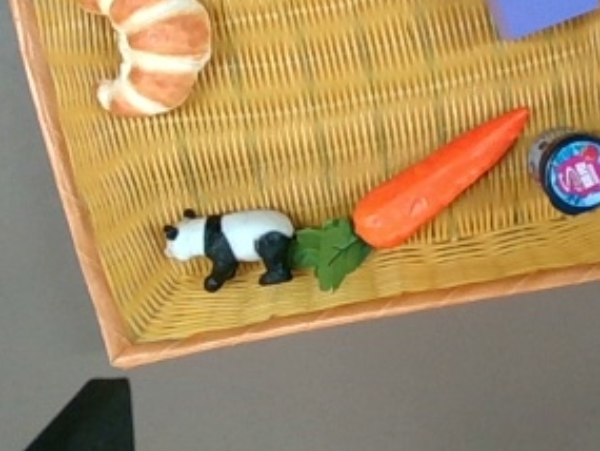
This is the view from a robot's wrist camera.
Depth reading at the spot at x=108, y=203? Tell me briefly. That's 23.0 inches.
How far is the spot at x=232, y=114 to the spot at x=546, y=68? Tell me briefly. 8.9 inches or so.
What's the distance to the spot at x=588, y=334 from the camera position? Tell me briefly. Somewhere near 23.2 inches.
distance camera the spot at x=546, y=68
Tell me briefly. Approximately 21.6 inches.
